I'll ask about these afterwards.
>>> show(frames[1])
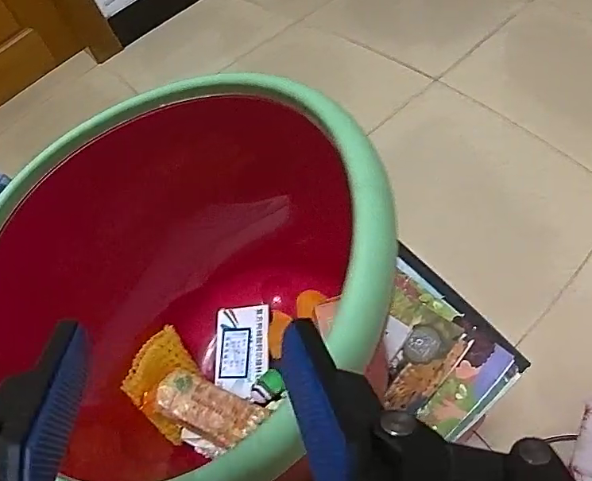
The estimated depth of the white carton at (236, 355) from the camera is 0.43 m.
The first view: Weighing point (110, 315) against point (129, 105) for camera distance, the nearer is point (129, 105).
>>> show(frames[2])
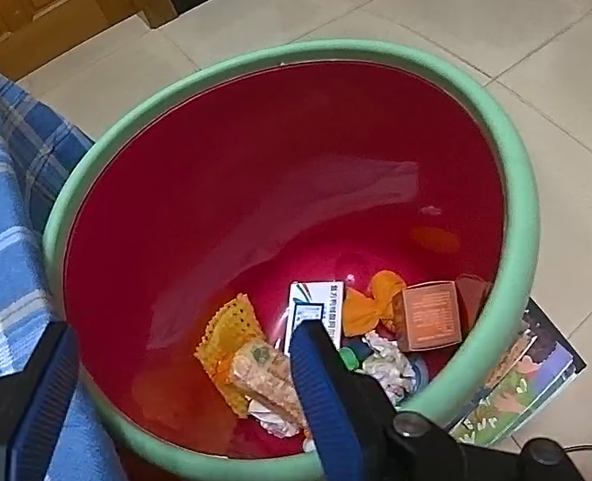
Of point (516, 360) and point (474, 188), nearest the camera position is point (474, 188).
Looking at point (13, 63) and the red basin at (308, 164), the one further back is point (13, 63).
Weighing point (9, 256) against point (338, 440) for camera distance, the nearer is point (338, 440).
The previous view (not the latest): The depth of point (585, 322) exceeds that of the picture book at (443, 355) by 0.24 m.
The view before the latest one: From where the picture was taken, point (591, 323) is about 0.65 m away.
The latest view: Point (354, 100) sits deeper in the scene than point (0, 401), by 0.21 m.
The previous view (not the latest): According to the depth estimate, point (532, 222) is 0.78 m from the camera.
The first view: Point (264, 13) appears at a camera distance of 1.40 m.
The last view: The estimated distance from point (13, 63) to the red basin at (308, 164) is 1.62 m.
